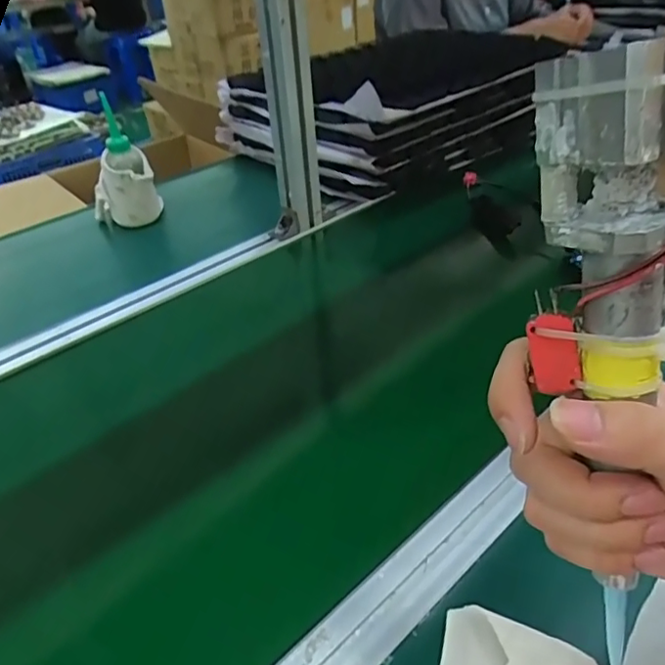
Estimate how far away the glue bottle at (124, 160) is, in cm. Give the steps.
Edge pixels: (101, 91), (101, 223)
True span ~ 18.5 cm
Span in pixels = 223 - 91 = 132 px
Focal length ~ 570 px
Distance = focal length * true span / span in pixels = 570 * 18.5 / 132 = 79.9 cm
